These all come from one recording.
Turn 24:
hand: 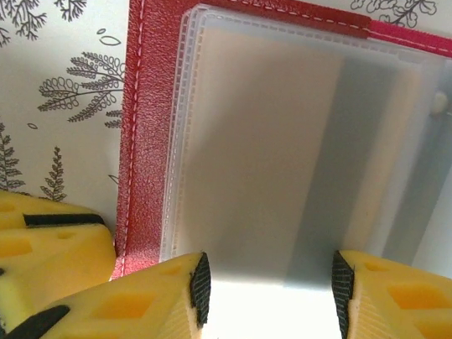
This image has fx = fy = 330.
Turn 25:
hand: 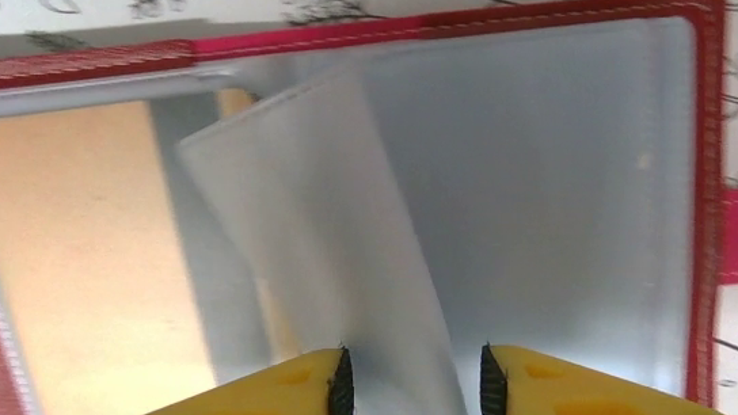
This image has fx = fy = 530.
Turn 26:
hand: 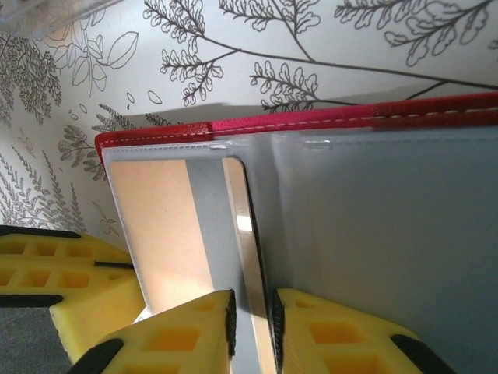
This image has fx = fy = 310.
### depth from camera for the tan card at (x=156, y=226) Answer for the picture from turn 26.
10.4 centimeters

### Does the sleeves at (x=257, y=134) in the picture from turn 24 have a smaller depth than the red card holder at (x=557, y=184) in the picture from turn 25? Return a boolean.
true

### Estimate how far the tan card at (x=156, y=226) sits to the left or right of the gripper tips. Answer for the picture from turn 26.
left: 3.4 centimeters

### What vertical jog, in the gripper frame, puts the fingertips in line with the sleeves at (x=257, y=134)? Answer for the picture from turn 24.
up: 3.7 centimeters

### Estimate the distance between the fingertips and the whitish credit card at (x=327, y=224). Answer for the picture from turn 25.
3.1 centimeters

